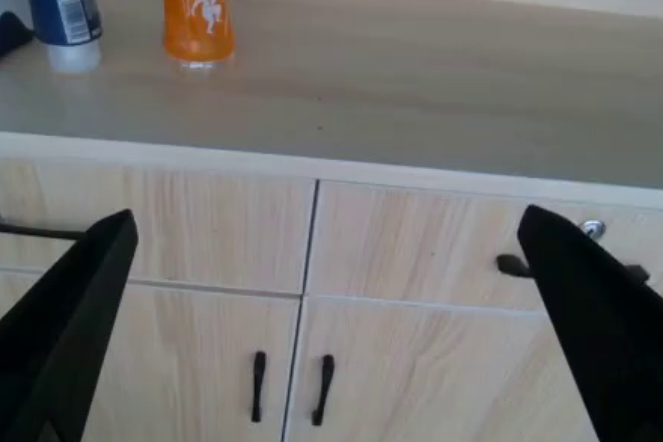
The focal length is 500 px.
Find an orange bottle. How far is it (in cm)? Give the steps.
Position in the image: (198, 30)
Endpoints: (165, 20), (229, 17)
Size in the image = sqrt((229 - 165)^2 + (20 - 17)^2) = 64 px
Real size ≈ 5.8 cm
Distance from the camera = focal length * real size / size in the image = 500 * 5.8 / 64 = 45.3 cm
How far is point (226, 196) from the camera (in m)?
0.395
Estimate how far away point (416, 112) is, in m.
0.452
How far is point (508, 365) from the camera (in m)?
0.586
